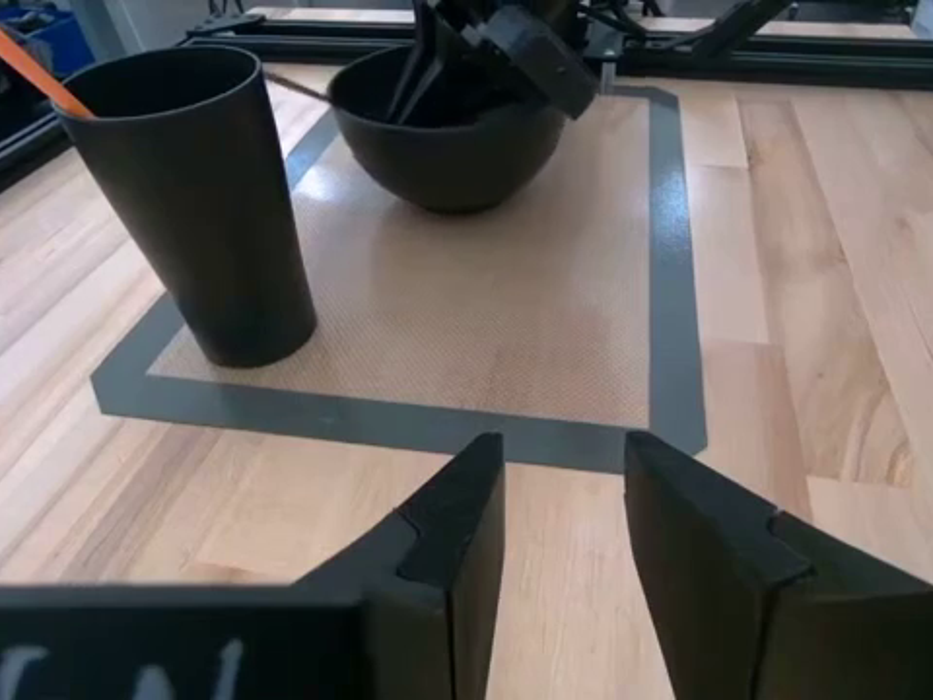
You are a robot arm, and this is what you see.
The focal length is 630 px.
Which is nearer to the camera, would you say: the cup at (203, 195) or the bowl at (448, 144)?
cup

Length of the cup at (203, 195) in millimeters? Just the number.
143

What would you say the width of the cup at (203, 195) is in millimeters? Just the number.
67

